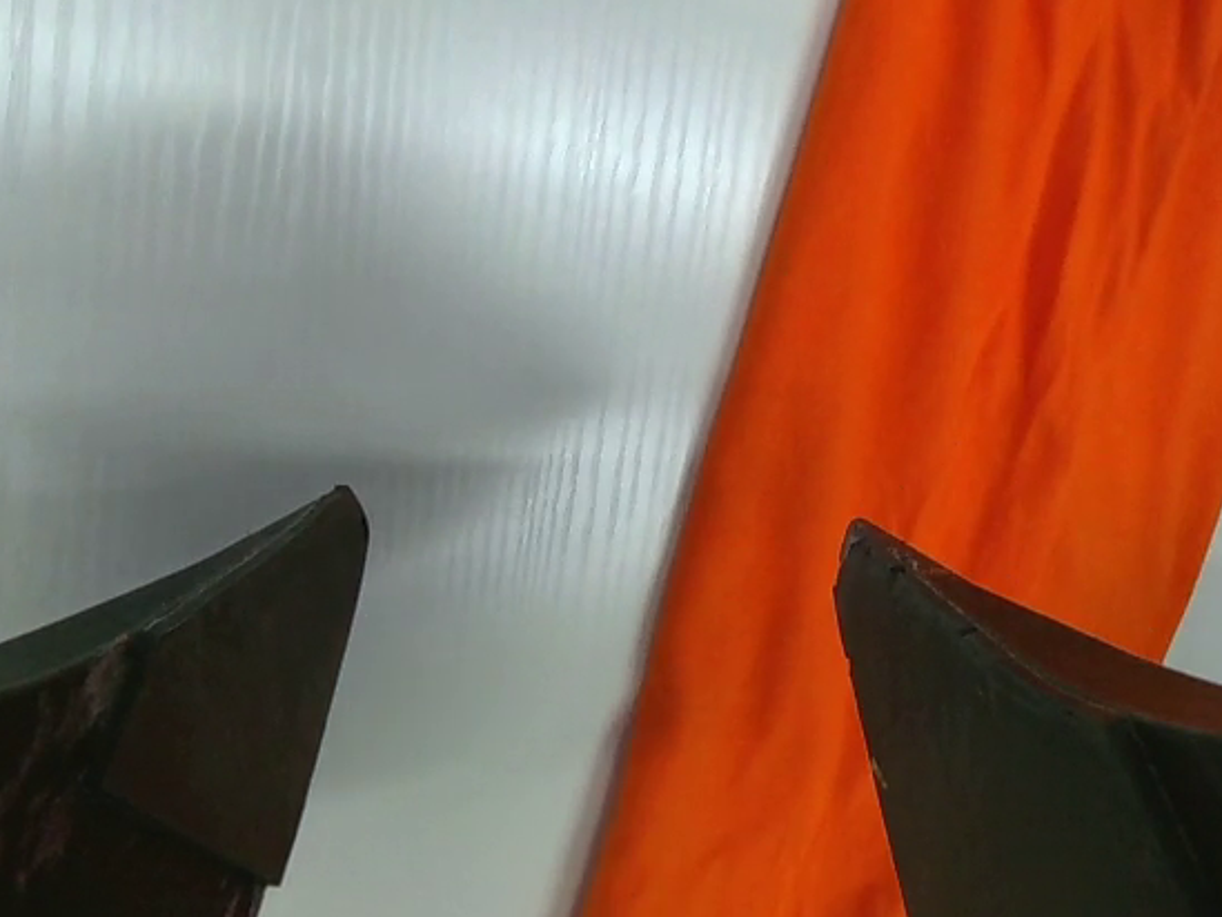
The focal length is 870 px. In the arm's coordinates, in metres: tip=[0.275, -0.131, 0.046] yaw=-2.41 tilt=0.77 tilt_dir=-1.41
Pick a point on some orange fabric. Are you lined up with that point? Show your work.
Orange fabric: pixel (1047, 230)
Spot straight below the gripper: (508, 474)
Error right in the picture ≈ 0.143 m
Error up in the picture ≈ 0.047 m
Picture right, in the arm's axes = (cos(yaw), sin(yaw)) = (cos(-2.41), sin(-2.41)) = (-0.744, -0.668)
Picture up, in the arm's axes = (-sin(yaw), cos(yaw)) = (0.668, -0.744)
Move = error right * picture right + error up * picture up = 0.143 * (-0.744, -0.668) + 0.047 * (0.668, -0.744) = (-0.075, -0.130) m
Goal = tip + move = (0.275, -0.131) + (-0.075, -0.130) = (0.200, -0.261) m
Distance to move = sqrt((-0.075)^2 + (-0.130)^2) = 0.150 m
Lined up (within 0.02 m)? 0.150 >= 0.02, so no
